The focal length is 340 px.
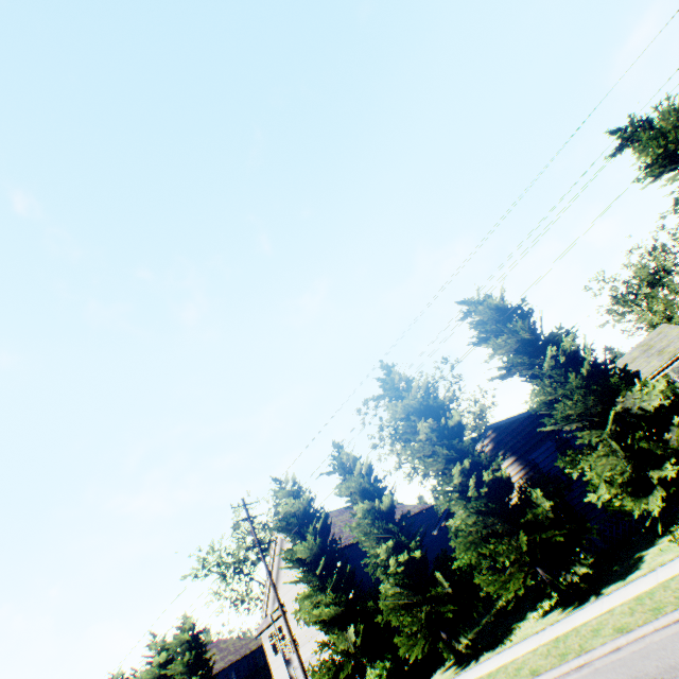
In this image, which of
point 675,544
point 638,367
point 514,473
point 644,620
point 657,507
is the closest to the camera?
point 644,620

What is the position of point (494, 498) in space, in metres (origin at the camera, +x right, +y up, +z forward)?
(6.28, -6.41, 13.71)

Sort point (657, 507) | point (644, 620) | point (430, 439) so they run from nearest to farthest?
point (644, 620)
point (657, 507)
point (430, 439)

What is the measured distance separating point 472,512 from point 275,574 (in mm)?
22726

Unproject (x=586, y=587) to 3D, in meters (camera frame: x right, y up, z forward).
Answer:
(8.34, -8.38, 11.48)

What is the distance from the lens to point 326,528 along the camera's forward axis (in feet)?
68.2

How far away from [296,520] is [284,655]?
15531 mm

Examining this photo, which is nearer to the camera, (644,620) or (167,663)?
(644,620)

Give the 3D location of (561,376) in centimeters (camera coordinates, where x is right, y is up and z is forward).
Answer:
(808, -133, 1234)

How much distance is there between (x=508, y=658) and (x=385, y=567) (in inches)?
234

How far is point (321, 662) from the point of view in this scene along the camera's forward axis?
1711 cm

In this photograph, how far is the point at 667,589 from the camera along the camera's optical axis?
830cm

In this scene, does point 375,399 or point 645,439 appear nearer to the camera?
point 645,439

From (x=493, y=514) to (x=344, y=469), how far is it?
8144mm

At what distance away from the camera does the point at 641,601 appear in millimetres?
8648

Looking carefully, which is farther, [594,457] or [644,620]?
[594,457]

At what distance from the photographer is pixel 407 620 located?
1400 cm

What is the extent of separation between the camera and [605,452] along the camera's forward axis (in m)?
11.5

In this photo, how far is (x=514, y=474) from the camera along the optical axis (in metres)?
17.0

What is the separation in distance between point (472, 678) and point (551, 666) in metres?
4.29

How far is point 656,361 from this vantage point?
21.8m

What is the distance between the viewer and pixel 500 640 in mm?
13336

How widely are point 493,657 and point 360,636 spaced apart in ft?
21.8
